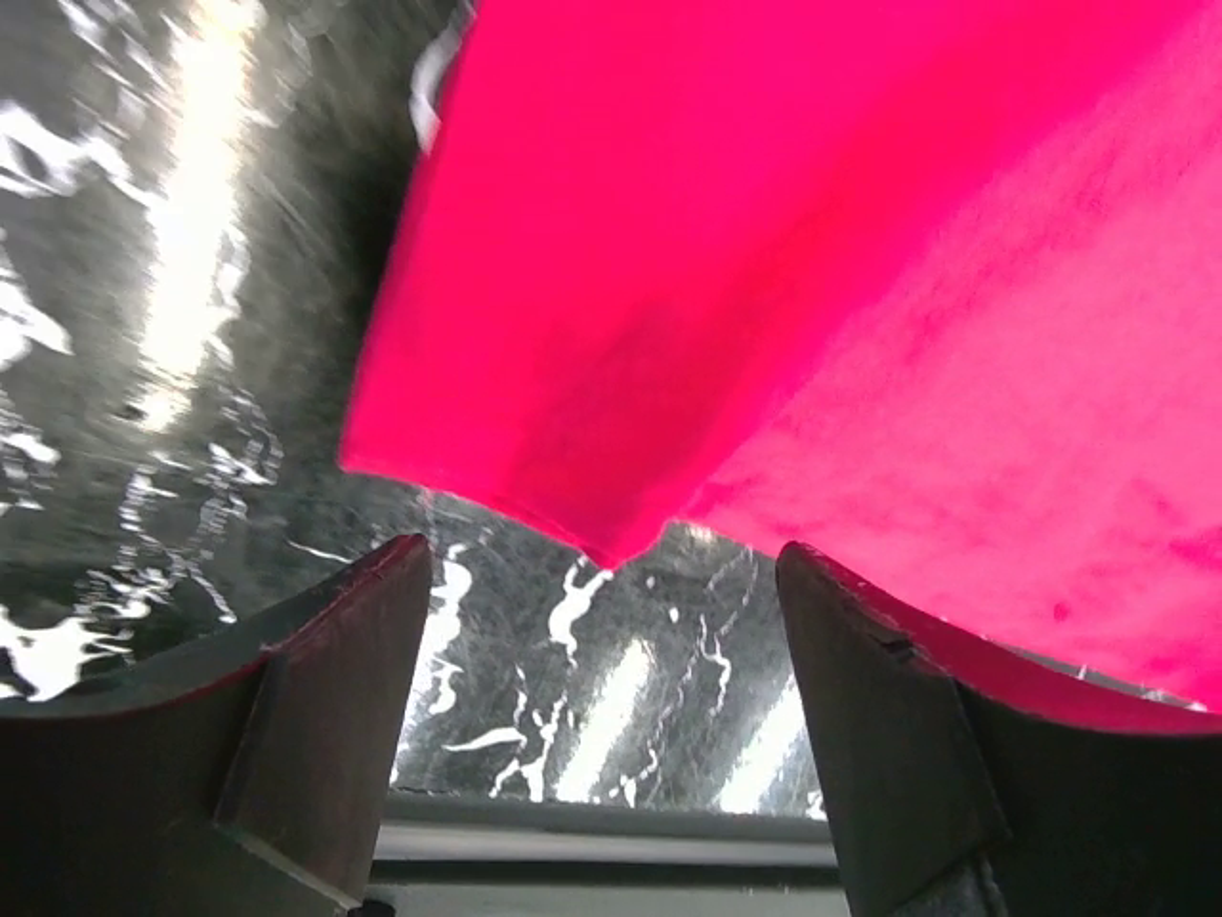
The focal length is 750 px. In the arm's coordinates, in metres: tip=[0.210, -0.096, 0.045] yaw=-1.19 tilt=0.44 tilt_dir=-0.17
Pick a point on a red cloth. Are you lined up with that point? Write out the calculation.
Red cloth: at (638, 247)
Where the gripper would land: (587, 519)
Gap right in the image ≈ 0.014 m
Gap up in the image ≈ 0.055 m
Image right, in the arm's axes = (cos(yaw), sin(yaw)) = (cos(-1.19), sin(-1.19)) = (0.372, -0.928)
Image up, in the arm's axes = (-sin(yaw), cos(yaw)) = (0.928, 0.372)
Move = gap right · image right + gap up · image up = 0.014 · (0.372, -0.928) + 0.055 · (0.928, 0.372) = (0.056, 0.007) m
Goal = tip + move = (0.210, -0.096) + (0.056, 0.007) = (0.266, -0.089) m
Distance to move = √(0.056² + 0.007²) = 0.056 m
Lined up (within 0.02 m)? 0.056 ≥ 0.02, so no
